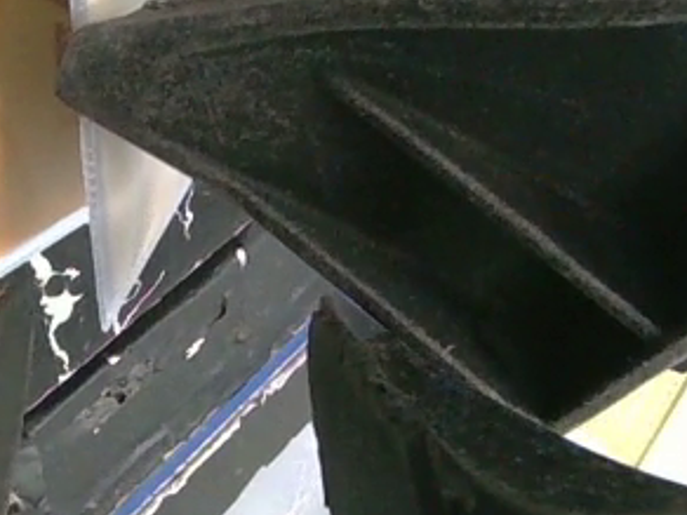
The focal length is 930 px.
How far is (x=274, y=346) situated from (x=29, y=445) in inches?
4.16

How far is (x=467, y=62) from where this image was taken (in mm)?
105

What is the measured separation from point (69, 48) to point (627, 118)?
2.64 inches

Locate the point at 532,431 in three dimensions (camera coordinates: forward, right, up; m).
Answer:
(0.091, 0.017, -0.016)

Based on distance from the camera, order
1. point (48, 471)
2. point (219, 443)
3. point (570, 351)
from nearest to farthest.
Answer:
point (570, 351) < point (48, 471) < point (219, 443)

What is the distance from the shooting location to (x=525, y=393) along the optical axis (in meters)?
0.125

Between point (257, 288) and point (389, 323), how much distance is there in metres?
0.157

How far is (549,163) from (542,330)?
0.026 metres

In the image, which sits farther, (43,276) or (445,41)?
(43,276)

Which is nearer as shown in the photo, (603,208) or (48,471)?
(603,208)

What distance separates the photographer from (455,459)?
0.262ft

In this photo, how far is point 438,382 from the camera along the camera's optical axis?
0.338ft

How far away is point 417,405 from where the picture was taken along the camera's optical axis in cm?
9.5

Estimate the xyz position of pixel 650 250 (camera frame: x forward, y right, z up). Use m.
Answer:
(0.116, 0.035, 0.001)

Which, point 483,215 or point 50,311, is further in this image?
point 50,311

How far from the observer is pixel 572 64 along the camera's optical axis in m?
0.103

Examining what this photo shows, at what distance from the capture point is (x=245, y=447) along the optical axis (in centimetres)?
32.1

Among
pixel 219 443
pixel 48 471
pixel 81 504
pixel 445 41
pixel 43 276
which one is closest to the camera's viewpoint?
pixel 445 41

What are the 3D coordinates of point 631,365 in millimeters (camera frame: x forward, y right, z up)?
(116, 33, -12)

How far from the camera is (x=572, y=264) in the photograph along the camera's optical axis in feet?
0.364

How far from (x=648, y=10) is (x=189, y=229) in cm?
15.1

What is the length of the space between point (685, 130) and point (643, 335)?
24 mm

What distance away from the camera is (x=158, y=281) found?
0.735 ft
